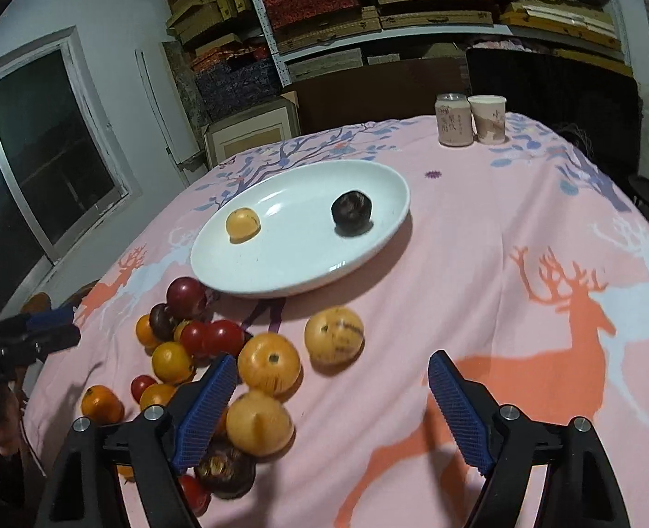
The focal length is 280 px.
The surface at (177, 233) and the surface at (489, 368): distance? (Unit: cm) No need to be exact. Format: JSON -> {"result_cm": 48}
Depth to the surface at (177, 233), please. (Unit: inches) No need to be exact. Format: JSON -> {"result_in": 17}
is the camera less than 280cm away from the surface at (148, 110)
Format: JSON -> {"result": true}
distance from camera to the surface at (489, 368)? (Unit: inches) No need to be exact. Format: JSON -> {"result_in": 6}
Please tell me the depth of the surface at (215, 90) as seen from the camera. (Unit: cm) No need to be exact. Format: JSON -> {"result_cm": 146}
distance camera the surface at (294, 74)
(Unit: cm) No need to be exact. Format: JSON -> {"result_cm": 127}
